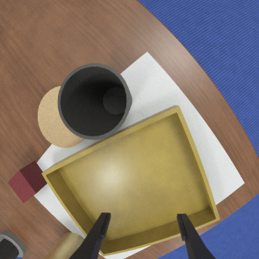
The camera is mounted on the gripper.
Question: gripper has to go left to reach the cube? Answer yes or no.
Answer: yes

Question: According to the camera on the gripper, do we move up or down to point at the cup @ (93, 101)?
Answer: up

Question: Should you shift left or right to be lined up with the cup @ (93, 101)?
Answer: left

